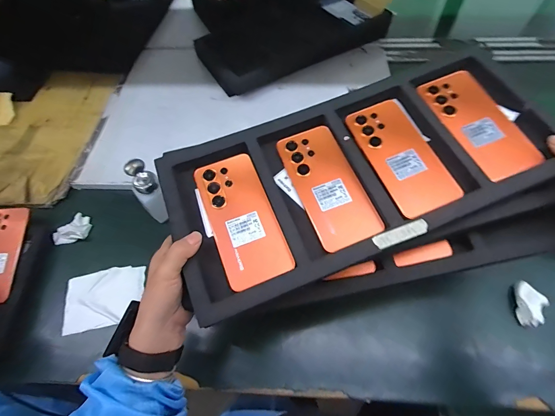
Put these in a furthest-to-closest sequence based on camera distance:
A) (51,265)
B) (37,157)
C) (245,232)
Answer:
(37,157) → (51,265) → (245,232)

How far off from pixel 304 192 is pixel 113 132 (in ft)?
1.668

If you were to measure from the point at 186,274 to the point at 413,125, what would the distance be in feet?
1.144

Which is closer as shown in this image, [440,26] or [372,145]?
[372,145]

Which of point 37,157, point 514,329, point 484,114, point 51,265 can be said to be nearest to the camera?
point 484,114

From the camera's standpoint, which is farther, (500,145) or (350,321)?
(350,321)

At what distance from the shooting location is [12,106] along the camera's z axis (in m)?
0.744

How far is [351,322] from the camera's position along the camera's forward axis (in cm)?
50.3

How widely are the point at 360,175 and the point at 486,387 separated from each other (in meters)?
0.382

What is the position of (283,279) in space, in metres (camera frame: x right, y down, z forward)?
(0.006, 0.078, 0.338)

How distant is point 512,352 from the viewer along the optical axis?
1.588 ft

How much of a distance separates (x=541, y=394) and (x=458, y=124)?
1.336 ft

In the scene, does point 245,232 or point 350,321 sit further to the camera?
point 350,321

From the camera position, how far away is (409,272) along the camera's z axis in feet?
1.324

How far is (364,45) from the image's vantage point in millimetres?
850

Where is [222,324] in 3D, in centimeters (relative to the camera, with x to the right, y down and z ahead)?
(-9.7, 20.6, 54.8)

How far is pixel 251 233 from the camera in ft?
1.218

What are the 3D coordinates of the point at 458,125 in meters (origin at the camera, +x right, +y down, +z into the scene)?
(0.238, -0.108, 0.408)

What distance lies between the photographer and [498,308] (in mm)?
515

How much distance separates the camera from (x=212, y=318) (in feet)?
1.065

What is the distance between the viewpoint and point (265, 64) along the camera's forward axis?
29.15 inches

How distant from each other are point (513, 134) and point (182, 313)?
1.513 feet

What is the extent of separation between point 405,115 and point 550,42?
31.62 inches
